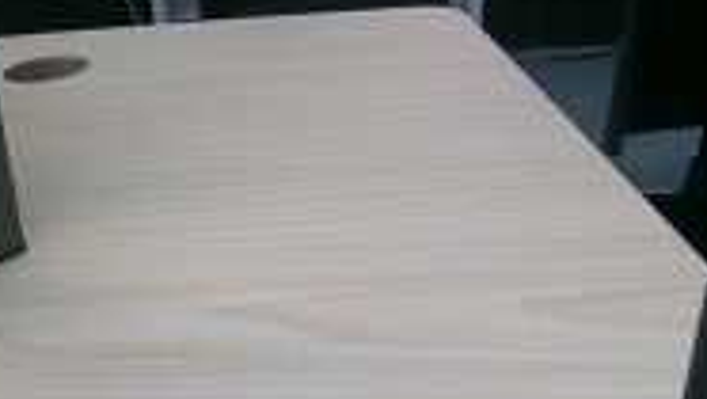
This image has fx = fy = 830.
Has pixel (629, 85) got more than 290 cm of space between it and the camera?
no
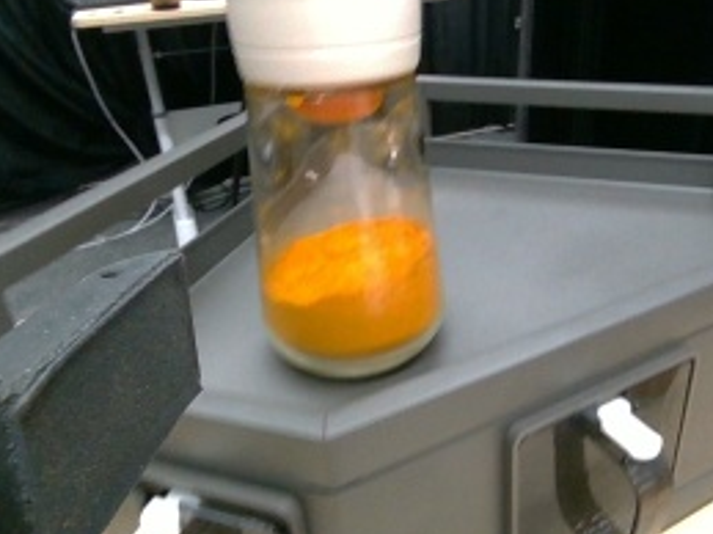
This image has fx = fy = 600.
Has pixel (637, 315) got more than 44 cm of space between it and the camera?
no
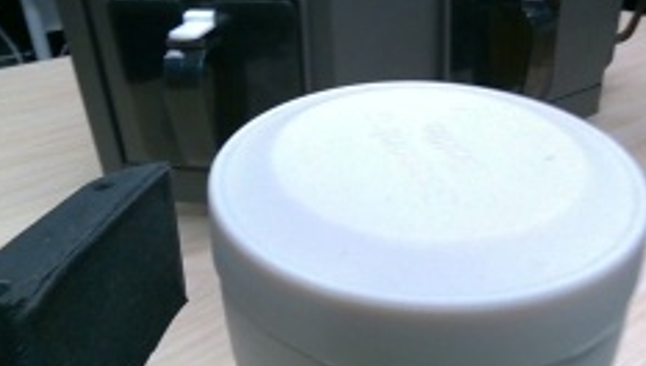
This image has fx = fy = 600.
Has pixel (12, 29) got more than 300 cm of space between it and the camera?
no
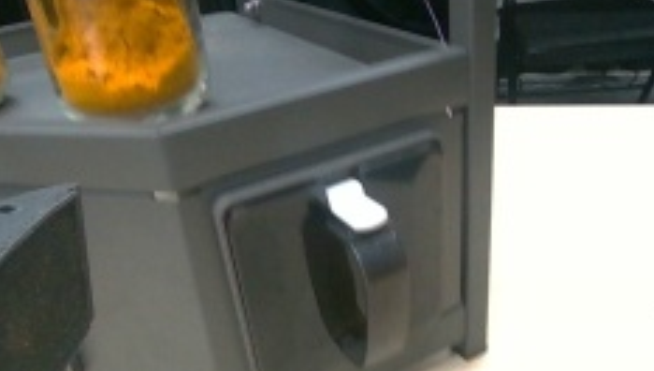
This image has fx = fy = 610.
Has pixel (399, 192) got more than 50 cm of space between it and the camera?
no
